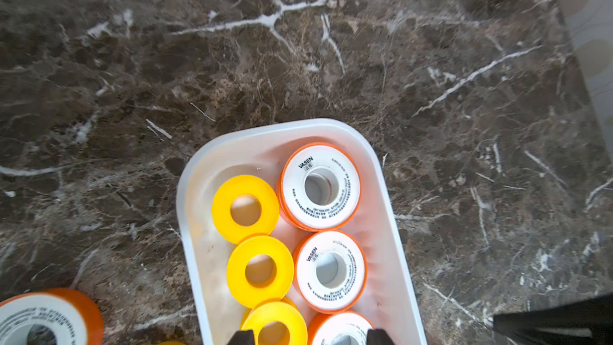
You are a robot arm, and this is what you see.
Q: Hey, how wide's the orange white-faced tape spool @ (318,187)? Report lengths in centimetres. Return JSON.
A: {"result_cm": 7.2}
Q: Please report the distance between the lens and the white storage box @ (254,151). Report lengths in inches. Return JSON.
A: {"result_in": 8.9}
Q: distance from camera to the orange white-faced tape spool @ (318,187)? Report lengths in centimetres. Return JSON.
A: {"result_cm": 23.5}
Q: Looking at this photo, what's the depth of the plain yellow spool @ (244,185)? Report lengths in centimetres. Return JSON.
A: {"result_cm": 22.9}
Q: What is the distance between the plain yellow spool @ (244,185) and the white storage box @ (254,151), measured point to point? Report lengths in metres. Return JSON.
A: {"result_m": 0.029}
